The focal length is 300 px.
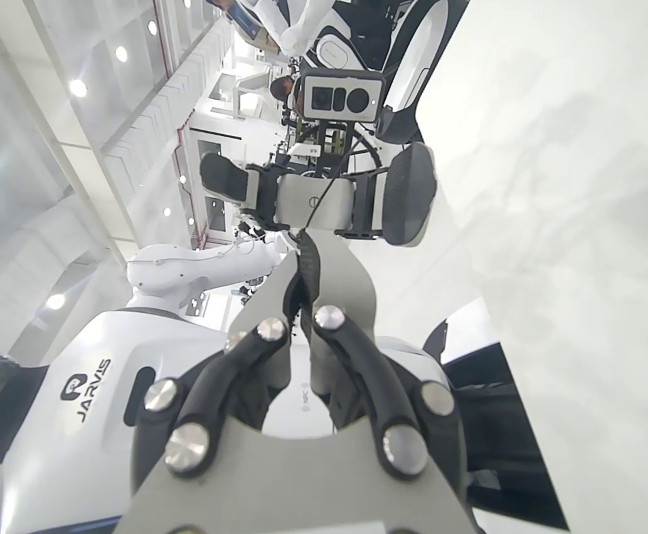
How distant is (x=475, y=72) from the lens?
35.9 cm

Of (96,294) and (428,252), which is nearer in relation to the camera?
(428,252)

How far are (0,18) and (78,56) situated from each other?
1054 mm

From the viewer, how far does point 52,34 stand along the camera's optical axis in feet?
9.38

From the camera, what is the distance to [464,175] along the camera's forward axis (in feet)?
1.17

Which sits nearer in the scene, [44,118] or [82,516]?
[82,516]

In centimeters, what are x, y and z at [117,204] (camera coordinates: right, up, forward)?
(-313.5, 95.5, 401.8)

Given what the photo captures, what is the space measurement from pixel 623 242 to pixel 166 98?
6033 mm

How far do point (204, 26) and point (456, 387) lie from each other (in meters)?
7.57

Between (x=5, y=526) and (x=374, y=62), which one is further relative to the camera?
(x=374, y=62)

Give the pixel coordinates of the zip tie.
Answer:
(326, 192)

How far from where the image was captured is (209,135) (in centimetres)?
564.2

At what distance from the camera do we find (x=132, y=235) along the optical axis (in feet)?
14.86

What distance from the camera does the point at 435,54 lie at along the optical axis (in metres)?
1.38

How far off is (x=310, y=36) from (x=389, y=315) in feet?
5.90

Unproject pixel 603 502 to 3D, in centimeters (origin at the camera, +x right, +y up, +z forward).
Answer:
(17.0, -14.3, 18.7)

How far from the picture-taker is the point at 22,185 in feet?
10.21

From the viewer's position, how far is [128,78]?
4113 millimetres
